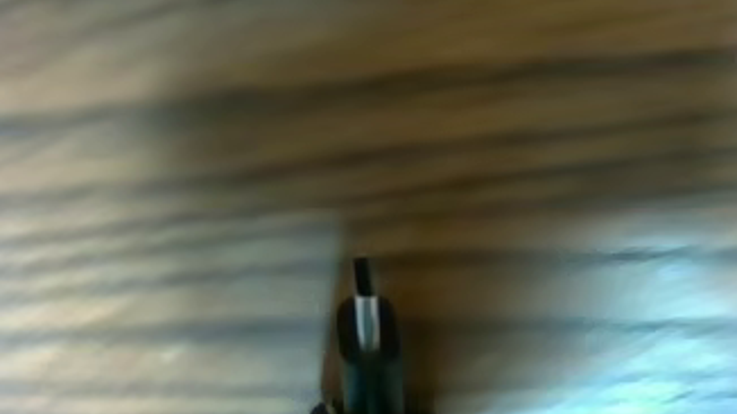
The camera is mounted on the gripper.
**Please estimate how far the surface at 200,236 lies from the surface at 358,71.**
About 2.9 cm.

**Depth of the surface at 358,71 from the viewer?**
About 7.6 cm.

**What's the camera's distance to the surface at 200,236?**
About 8.9 cm.

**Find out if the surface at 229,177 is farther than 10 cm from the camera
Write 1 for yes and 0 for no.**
0

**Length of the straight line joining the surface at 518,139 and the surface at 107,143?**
About 4.7 cm.

